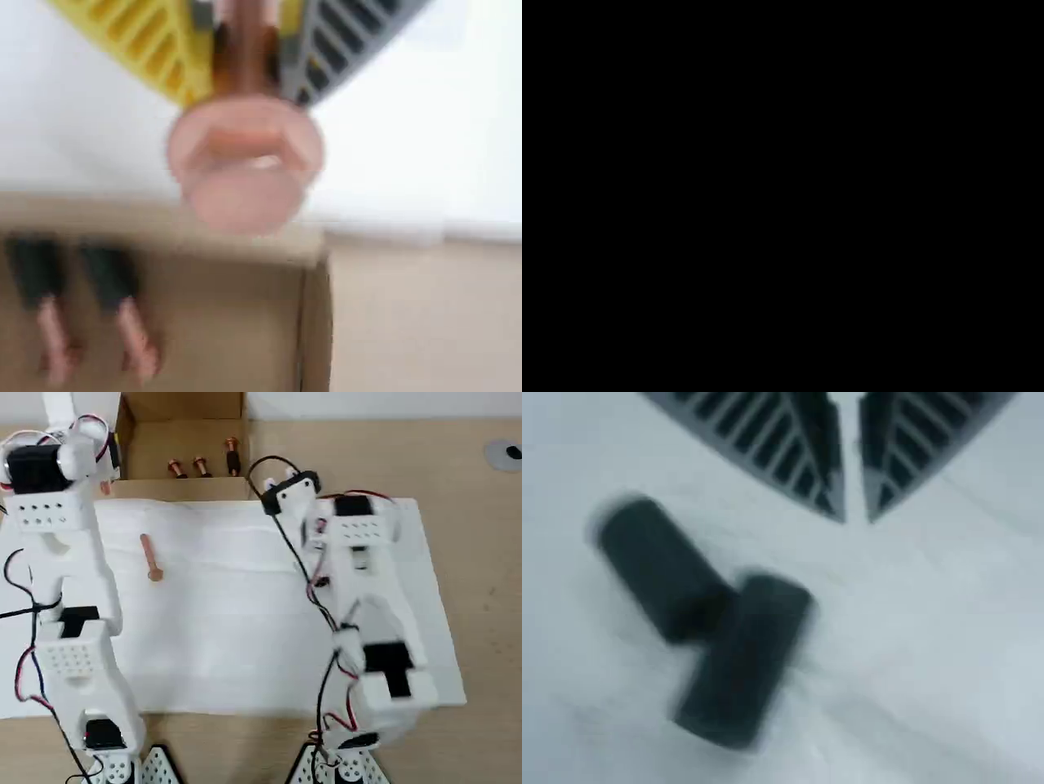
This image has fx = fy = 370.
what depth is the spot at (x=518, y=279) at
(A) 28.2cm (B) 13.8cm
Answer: A
